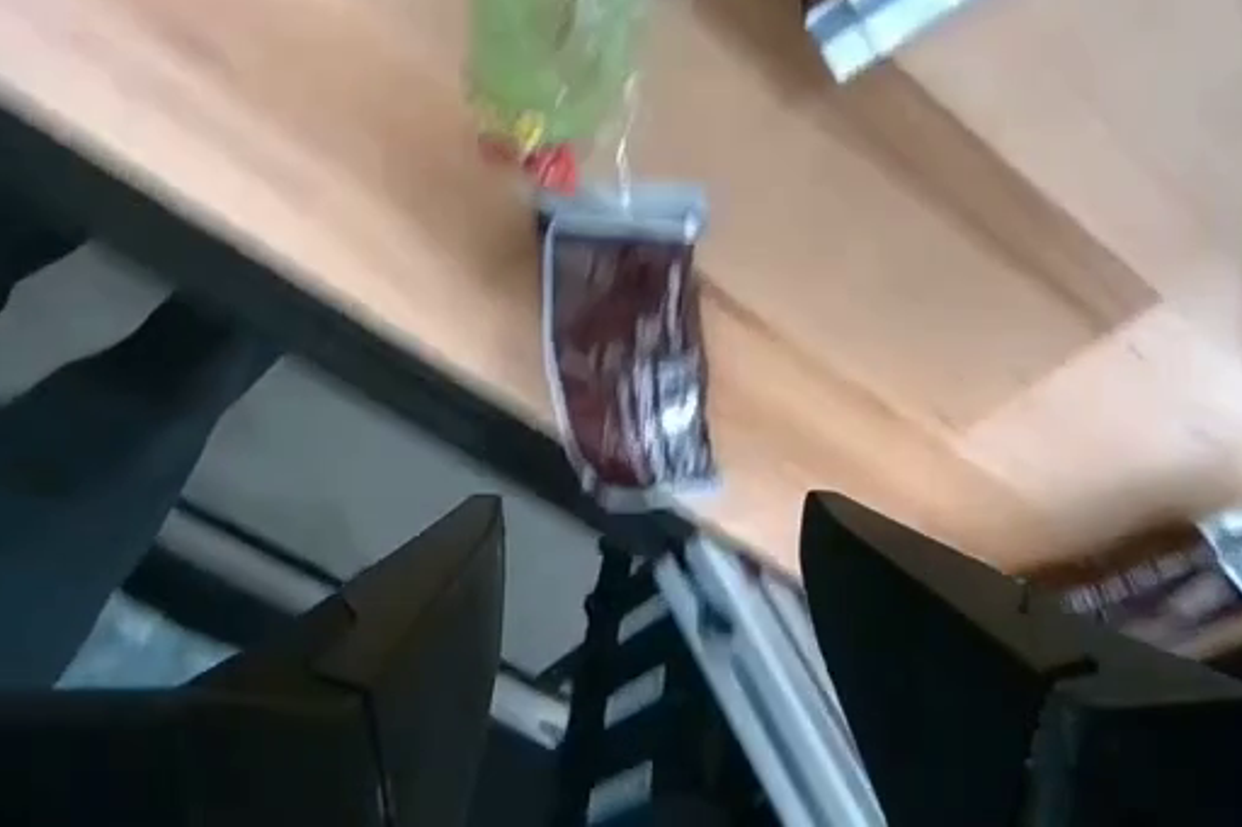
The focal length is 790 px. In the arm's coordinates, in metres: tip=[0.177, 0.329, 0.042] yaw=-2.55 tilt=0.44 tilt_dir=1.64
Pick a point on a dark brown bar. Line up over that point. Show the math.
Dark brown bar: at (627, 352)
Spot straight below the gripper: (703, 358)
Error right in the picture: about -0.013 m
Error up in the picture: about 0.003 m
Picture right, in the arm's axes = (cos(yaw), sin(yaw)) = (cos(-2.55), sin(-2.55)) = (-0.830, -0.558)
Picture up, in the arm's axes = (-sin(yaw), cos(yaw)) = (0.558, -0.830)
Move = error right * picture right + error up * picture up = -0.013 * (-0.830, -0.558) + 0.003 * (0.558, -0.830) = (0.012, 0.005) m
New position = tip + move = (0.177, 0.329) + (0.012, 0.005) = (0.189, 0.334) m
Distance to move = sqrt(0.012^2 + 0.005^2) = 0.013 m
Lined up before moving (within 0.02 m)? 0.013 < 0.02, so yes
